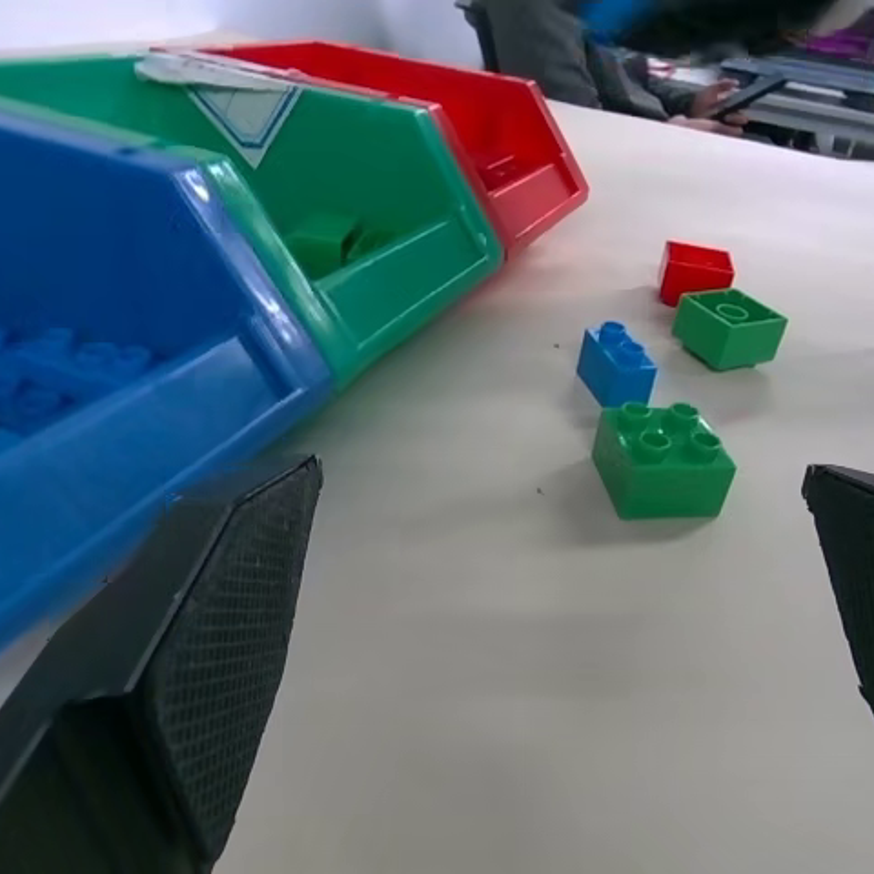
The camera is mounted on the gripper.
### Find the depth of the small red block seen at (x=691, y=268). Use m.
0.335 m.

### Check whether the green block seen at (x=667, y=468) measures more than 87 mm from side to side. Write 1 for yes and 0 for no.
0

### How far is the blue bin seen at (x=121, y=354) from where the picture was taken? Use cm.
20.1 cm.

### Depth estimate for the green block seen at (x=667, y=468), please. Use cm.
20.4 cm.

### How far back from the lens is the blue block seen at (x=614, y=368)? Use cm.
25.3 cm.

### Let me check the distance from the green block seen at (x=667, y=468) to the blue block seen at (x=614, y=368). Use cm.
6.0 cm.

